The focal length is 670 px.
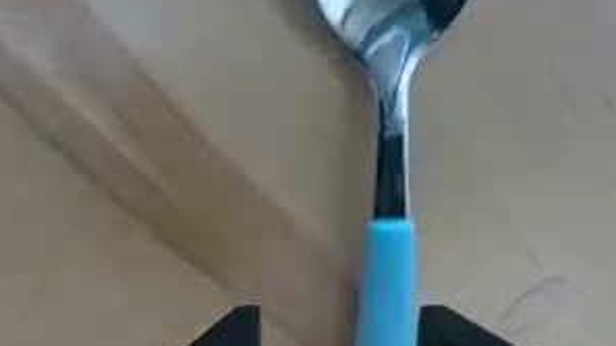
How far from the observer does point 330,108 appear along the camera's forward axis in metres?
0.12

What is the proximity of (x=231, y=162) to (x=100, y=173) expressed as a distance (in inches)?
0.91

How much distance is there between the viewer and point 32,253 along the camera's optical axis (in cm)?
12.2

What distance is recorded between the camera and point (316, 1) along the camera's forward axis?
0.12 metres

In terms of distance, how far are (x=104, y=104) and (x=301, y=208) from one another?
3.9 cm

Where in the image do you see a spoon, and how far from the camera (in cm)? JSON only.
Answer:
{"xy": [393, 106], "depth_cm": 11.9}

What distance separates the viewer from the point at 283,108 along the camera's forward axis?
121 mm

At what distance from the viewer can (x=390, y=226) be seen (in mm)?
122

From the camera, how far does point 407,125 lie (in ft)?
0.40

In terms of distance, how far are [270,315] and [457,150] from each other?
4.7 centimetres

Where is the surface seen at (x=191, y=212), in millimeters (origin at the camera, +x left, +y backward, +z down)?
(21, -124, 7)

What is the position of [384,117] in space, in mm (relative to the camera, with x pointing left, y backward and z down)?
(-13, -121, -10)

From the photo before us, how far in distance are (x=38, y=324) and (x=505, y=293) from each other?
0.09 meters

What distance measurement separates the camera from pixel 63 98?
4.58 inches

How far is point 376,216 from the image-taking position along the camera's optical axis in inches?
4.89
